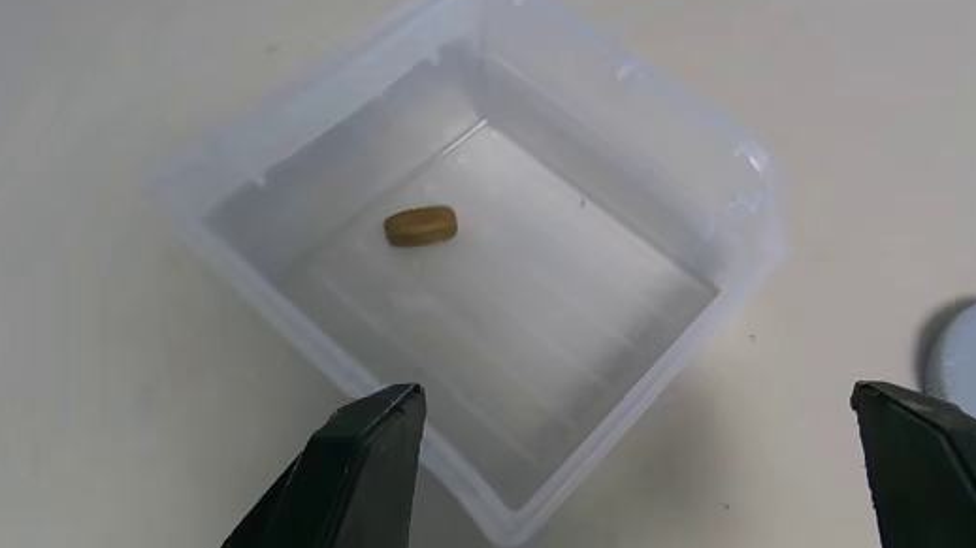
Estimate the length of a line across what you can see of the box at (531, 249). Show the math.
Physical size ≈ 11.9 cm
Edges: (337, 59), (666, 382)
Size in the image = √((666 − 337)² + (382 − 59)²) = 461 px
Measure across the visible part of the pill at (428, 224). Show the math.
Physical size ≈ 2.0 cm
Edges: (385, 232), (457, 220)
Size in the image = √((457 − 385)² + (232 − 220)²) = 73 px
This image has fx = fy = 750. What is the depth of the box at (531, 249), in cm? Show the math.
Distance = focal length × physical size / size in the image = 750 × 11.9 / 461 = 19.4 cm
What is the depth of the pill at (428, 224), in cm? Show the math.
Distance = focal length × physical size / size in the image = 750 × 2.0 / 73 = 20.5 cm
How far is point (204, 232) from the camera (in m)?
0.180
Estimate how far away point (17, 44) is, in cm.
23.7
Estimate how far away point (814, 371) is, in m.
0.196
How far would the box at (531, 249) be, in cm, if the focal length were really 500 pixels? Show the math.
Distance = focal length × physical size / size in the image = 500 × 11.9 / 461 = 12.9 cm
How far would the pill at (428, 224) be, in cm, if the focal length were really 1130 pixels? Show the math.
Distance = focal length × physical size / size in the image = 1130 × 2.0 / 73 = 31.0 cm
